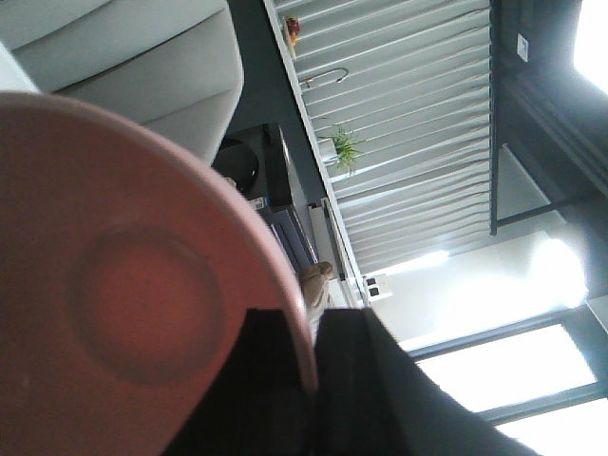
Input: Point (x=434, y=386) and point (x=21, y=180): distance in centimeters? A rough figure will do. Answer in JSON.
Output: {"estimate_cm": 12}
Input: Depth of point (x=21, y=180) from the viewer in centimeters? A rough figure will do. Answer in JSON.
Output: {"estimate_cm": 13}
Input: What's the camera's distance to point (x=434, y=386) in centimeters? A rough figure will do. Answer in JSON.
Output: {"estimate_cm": 8}
